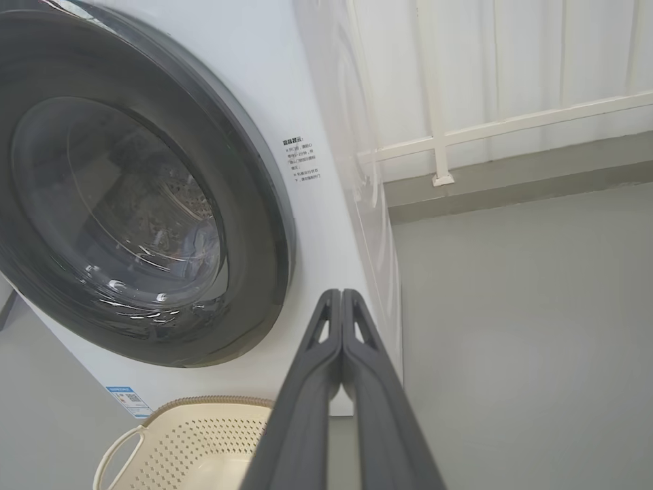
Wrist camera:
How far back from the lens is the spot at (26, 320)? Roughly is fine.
146 centimetres

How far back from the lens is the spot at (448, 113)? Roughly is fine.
121 centimetres

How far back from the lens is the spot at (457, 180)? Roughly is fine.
127 centimetres

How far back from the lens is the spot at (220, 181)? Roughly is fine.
35 centimetres

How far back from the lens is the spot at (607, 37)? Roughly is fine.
101 centimetres

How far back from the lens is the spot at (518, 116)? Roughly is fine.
116 centimetres

